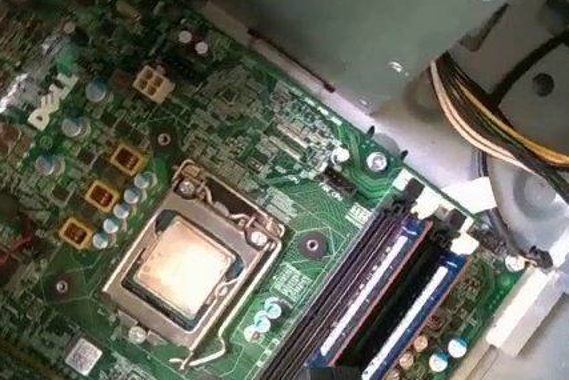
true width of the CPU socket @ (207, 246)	5 cm
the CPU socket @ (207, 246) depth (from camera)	21 cm
